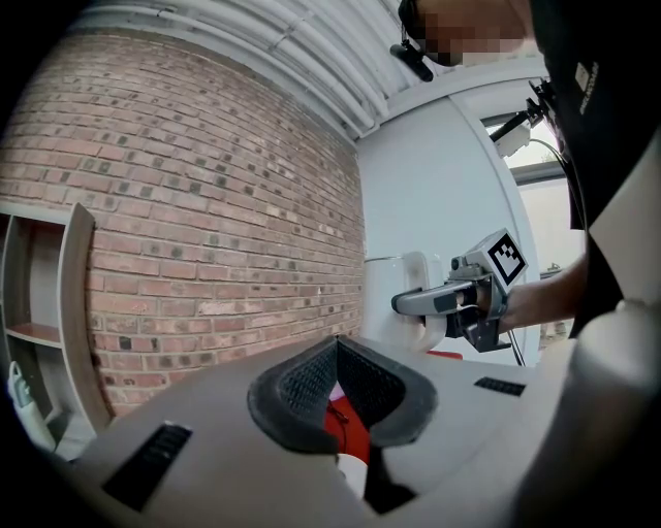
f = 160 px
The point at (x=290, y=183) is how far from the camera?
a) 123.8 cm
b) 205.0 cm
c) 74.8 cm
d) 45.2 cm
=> c
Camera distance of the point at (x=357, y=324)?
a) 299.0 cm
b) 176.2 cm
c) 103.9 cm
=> c
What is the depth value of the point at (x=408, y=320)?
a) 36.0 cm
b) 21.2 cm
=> b
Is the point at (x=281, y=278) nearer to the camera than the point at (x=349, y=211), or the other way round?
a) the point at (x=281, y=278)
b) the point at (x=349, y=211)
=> a
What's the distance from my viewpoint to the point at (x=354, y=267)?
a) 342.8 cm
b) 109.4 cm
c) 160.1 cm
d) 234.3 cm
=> b
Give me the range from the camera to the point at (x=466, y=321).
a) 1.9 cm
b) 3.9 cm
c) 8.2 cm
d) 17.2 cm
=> d
